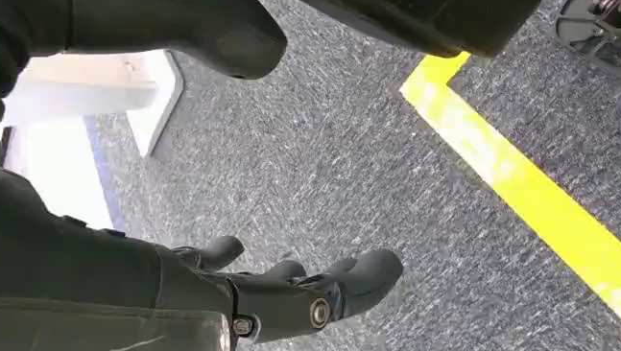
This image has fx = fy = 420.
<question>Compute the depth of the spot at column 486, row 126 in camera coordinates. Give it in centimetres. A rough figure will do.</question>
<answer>59 centimetres</answer>
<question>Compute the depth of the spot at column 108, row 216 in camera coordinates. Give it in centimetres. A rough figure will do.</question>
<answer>158 centimetres</answer>
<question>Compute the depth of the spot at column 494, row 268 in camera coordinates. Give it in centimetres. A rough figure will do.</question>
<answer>58 centimetres</answer>
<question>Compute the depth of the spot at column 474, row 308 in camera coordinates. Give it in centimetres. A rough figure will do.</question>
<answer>59 centimetres</answer>
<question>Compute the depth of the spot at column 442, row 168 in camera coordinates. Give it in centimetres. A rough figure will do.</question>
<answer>63 centimetres</answer>
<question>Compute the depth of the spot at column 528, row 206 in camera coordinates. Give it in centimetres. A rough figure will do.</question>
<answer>55 centimetres</answer>
